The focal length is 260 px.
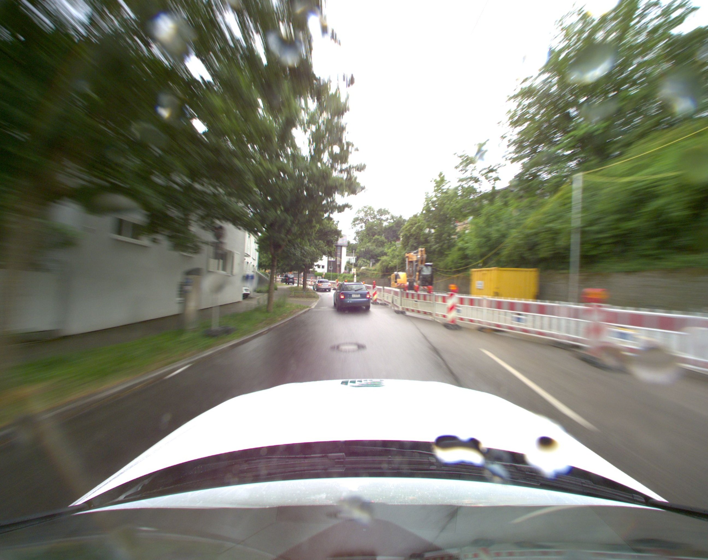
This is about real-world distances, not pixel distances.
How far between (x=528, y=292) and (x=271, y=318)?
12069mm

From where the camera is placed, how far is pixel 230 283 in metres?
14.1

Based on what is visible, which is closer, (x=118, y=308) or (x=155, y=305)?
(x=118, y=308)

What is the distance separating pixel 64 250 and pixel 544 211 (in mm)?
17286

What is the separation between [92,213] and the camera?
5.47 metres

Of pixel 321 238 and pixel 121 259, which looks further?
pixel 321 238

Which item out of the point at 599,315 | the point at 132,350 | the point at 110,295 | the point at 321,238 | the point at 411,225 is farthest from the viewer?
the point at 411,225

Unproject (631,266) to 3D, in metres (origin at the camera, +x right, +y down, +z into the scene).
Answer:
(9.41, -0.42, 9.16)

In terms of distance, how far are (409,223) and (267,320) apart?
86.5 ft

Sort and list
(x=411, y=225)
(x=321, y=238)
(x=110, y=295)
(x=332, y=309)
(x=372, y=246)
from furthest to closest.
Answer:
1. (x=372, y=246)
2. (x=411, y=225)
3. (x=321, y=238)
4. (x=332, y=309)
5. (x=110, y=295)

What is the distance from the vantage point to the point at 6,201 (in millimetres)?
6815

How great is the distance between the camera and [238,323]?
8.46 meters

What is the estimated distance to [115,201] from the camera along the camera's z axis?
5106 mm

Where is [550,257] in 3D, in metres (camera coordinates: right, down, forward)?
(9.76, -1.06, 13.49)

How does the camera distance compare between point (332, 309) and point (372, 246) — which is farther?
point (372, 246)

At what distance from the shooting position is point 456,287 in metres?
23.2

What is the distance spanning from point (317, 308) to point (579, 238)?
39.8ft

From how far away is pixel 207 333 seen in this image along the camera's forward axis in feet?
21.6

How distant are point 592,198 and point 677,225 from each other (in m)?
3.41

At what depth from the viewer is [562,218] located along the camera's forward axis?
1148cm

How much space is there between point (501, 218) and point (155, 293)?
1807 cm

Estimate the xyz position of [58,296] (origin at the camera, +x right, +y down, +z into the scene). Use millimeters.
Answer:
(-7198, 429, 6336)

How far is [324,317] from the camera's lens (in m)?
11.0
